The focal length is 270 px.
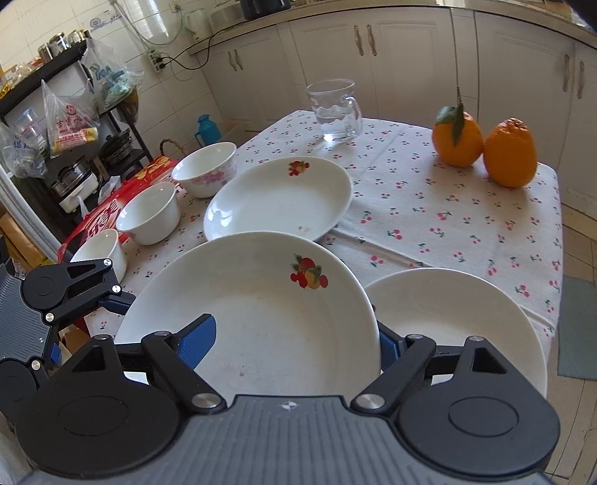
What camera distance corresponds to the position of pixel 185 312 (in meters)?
0.176

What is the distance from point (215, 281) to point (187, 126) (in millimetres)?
1868

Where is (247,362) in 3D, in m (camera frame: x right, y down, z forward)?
(-0.023, 0.061, 0.150)

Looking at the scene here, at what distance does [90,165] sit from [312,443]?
5.018ft

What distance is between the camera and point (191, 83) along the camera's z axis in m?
1.541

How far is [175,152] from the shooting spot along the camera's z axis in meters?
1.648

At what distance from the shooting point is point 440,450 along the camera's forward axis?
0.037 meters

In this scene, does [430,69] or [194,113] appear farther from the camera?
[194,113]

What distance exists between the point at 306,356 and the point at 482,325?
14.3 cm

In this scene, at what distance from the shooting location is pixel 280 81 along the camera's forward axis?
4.239 ft

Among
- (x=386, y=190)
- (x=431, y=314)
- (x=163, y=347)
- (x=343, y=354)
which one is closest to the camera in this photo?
(x=163, y=347)

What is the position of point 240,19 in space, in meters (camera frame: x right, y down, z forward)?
(-0.281, -1.367, 1.154)

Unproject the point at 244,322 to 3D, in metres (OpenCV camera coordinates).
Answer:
(-0.027, 0.041, 0.165)

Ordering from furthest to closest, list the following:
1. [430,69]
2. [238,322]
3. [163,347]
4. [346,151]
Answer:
[430,69], [346,151], [238,322], [163,347]

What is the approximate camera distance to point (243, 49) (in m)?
1.237

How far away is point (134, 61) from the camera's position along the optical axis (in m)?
1.187

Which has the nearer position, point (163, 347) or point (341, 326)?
point (163, 347)

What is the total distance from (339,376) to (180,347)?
0.074m

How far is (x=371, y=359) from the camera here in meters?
0.107

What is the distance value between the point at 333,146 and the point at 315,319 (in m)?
0.364

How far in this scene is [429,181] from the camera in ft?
1.057

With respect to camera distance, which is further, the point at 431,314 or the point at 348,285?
the point at 431,314

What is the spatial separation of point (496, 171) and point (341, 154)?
23.5 centimetres
